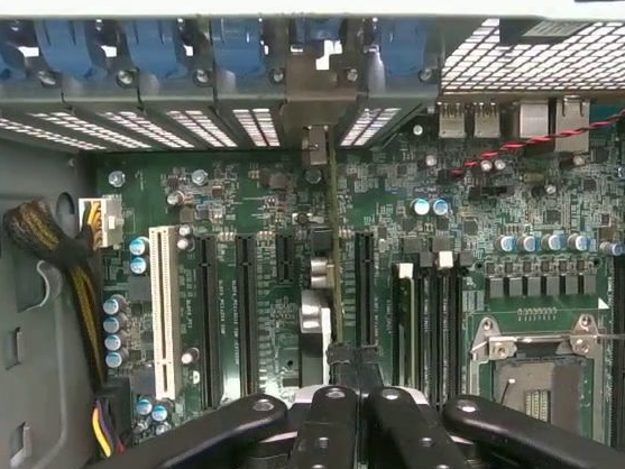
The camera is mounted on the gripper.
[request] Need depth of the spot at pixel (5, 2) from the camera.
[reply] approximately 8 centimetres
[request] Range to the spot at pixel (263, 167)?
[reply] approximately 23 centimetres
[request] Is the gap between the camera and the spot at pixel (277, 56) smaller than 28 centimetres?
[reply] yep
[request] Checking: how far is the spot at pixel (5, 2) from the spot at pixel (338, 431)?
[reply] approximately 10 centimetres
